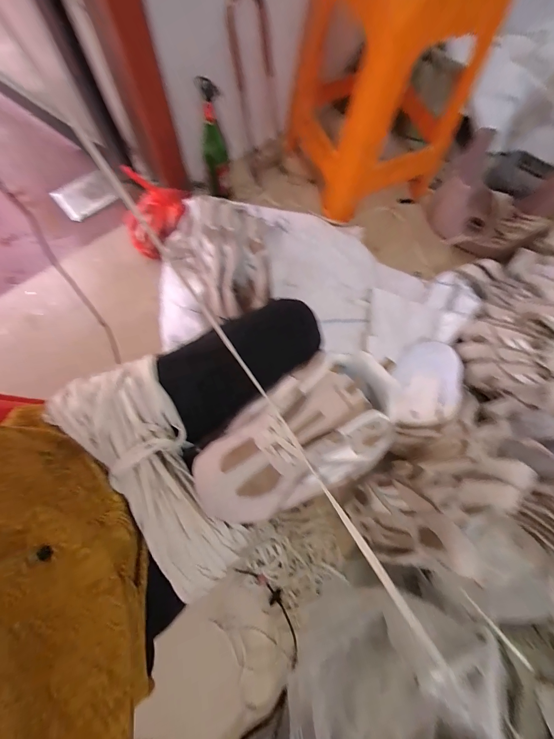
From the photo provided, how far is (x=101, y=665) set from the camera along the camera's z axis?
0.780 feet

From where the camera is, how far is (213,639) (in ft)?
2.061

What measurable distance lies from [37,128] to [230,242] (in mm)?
803

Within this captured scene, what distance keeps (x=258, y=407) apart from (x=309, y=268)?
1.647ft

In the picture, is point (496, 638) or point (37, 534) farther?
point (496, 638)

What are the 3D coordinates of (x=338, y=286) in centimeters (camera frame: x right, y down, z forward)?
(15.8, -21.3, 77.9)

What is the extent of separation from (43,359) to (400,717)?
3.264ft

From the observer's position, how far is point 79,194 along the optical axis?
857mm

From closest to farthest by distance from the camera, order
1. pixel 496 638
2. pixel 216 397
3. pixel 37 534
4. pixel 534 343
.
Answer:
1. pixel 37 534
2. pixel 216 397
3. pixel 496 638
4. pixel 534 343

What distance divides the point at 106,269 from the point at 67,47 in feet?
1.408

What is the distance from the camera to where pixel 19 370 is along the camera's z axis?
74.5cm

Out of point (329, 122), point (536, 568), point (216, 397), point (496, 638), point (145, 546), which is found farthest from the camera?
point (329, 122)

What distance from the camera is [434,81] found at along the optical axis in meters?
0.884

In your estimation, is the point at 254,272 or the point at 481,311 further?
the point at 481,311

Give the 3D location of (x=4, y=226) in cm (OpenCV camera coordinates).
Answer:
(-71.7, -37.5, 79.9)

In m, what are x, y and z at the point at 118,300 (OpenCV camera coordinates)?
(-0.414, -0.181, 0.793)

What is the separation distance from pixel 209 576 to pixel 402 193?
1078 millimetres

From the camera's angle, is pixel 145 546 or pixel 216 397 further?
pixel 216 397

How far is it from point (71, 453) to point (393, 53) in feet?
3.071

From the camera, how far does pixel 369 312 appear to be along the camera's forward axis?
2.576 ft

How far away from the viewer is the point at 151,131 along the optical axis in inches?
30.69

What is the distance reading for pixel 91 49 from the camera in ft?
1.949

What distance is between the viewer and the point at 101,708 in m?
0.220
